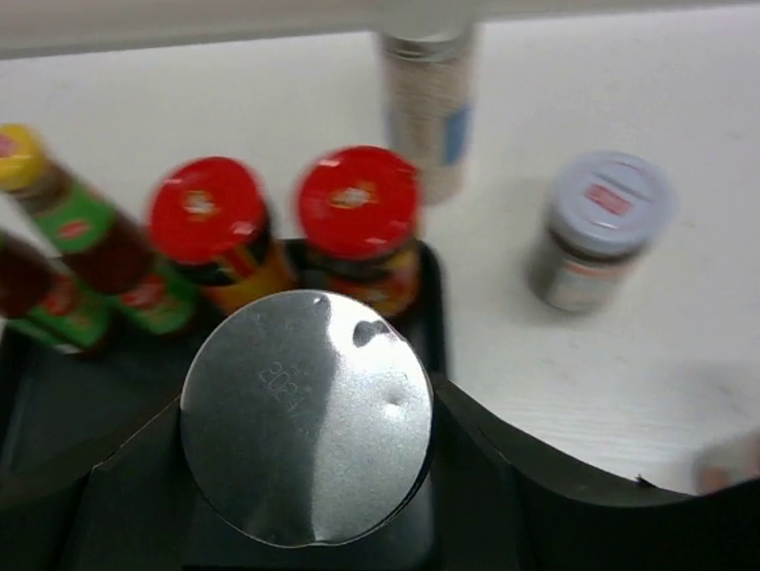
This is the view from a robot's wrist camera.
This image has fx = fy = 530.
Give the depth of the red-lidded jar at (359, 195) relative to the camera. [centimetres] 26.6 centimetres
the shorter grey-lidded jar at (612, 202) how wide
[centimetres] 5.9 centimetres
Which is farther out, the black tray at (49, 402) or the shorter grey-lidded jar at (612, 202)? the black tray
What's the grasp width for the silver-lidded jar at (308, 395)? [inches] 2.1 inches
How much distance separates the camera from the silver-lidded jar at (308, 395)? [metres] 0.114 metres
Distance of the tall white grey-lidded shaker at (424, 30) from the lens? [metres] 0.287 metres
